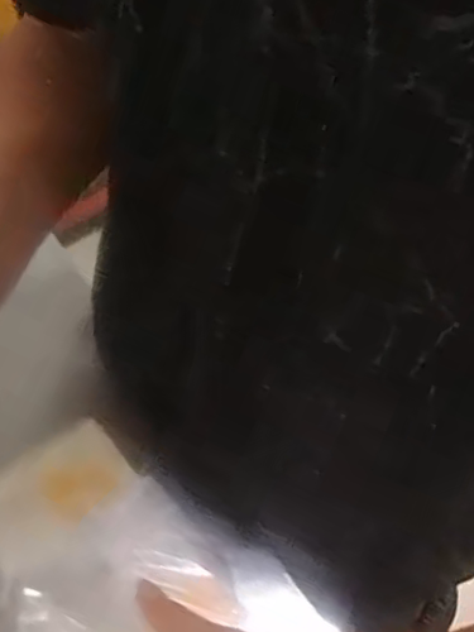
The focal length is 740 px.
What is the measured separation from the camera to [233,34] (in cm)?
40.7

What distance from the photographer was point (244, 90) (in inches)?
16.30

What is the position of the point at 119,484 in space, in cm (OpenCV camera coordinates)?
(-8.3, 11.7, 51.1)

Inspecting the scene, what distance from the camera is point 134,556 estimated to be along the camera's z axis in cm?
48.1

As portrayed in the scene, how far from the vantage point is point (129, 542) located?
48.5 cm

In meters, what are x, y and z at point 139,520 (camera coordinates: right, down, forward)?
(-0.068, 0.138, 0.499)

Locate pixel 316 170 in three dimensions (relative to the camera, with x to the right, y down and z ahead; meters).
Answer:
(0.042, -0.081, 0.418)

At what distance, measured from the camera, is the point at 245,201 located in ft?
1.410

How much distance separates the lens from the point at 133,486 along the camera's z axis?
1.681ft

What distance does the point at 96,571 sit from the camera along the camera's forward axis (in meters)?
0.465

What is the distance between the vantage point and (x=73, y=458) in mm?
517

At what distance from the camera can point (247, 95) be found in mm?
414
